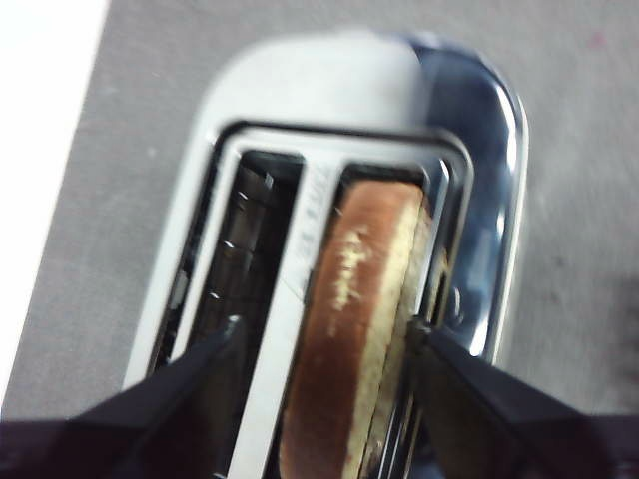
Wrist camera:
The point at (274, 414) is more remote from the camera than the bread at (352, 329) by 6.3 centimeters.
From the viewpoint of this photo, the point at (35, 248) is 52.1 centimeters away.
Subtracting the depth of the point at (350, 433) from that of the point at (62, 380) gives 36.7 centimeters.
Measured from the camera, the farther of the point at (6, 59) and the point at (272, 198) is the point at (6, 59).
